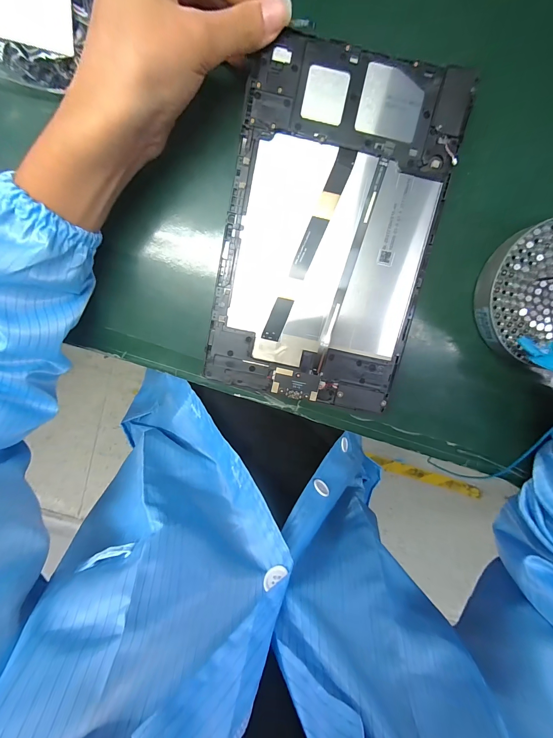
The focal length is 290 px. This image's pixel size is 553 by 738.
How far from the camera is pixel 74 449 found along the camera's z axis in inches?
42.97

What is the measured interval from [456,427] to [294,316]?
0.600 feet

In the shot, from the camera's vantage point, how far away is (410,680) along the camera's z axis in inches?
7.41

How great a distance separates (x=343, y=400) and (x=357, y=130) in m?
0.191

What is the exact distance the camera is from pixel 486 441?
26.9 cm

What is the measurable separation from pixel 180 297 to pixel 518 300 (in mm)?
276

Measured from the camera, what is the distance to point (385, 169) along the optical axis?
0.204 m

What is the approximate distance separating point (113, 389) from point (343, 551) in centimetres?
104.5

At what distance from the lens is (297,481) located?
0.365 metres

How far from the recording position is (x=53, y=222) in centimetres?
18.5

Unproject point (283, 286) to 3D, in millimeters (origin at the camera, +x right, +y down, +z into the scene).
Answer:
(5, -62, 221)

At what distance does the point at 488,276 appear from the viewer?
226mm

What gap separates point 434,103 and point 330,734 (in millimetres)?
378

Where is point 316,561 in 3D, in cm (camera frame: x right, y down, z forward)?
(3.4, 16.2, 24.8)

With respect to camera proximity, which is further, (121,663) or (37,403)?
(37,403)

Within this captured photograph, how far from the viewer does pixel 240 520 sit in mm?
266

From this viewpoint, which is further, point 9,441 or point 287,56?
point 9,441

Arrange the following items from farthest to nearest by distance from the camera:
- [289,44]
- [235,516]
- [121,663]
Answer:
[235,516] → [289,44] → [121,663]

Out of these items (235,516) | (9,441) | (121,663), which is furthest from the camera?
(235,516)

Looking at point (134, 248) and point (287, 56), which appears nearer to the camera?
point (287, 56)

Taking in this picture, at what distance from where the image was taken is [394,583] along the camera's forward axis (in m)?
0.248

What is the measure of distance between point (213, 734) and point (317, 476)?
0.707ft

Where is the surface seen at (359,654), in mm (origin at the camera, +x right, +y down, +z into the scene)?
(54, 186, 191)
